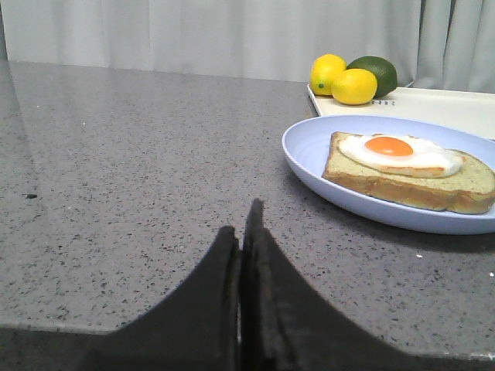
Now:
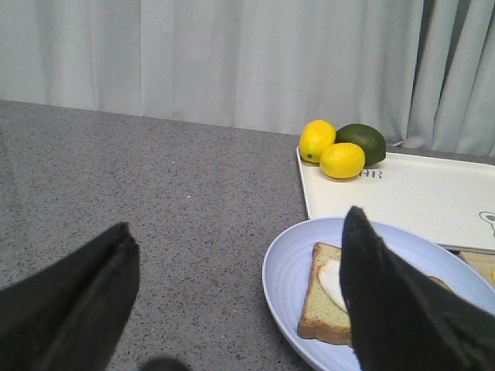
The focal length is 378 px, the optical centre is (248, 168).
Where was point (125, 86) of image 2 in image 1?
[135, 40]
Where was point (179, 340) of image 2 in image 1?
[202, 197]
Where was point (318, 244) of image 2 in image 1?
[336, 133]
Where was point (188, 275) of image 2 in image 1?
[207, 160]
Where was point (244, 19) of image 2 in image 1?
out of view
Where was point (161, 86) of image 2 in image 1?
[169, 38]
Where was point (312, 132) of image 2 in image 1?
[323, 63]
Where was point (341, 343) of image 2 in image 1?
[366, 194]
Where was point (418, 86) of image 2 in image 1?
[424, 22]
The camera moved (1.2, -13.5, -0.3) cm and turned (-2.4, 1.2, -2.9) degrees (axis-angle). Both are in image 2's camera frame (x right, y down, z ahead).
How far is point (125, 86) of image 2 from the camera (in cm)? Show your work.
Match in image 1: (135, 40)
Lens distortion: small
With the camera's turn undone = (135, 40) rotated by (2.4, -1.2, 2.9) degrees = (132, 15)
Parallax in y = 15 − 86 = -71 px
Pixels from centre = 15 − 168 = -153 px
Depth = (focal length × move down − pixels from centre × move ahead) / parallax = (378 × (-13.5) − (-153) × (-0.3)) / (-71) = (-5103 − 45.9) / (-71) = -5148.9 / (-71) = 72.5 cm
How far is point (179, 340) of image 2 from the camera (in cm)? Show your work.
Match in image 1: (202, 197)
Lens distortion: small
With the camera's turn undone = (202, 197) rotated by (2.4, -1.2, 2.9) degrees = (193, 179)
Parallax in y = 179 − 340 = -161 px
Pixels from centre = 179 − 168 = 11 px
Depth = (focal length × move down − pixels from centre × move ahead) / parallax = (378 × (-13.5) − 11 × (-0.3)) / (-161) = (-5103 − (-3.3)) / (-161) = -5099.7 / (-161) = 31.7 cm
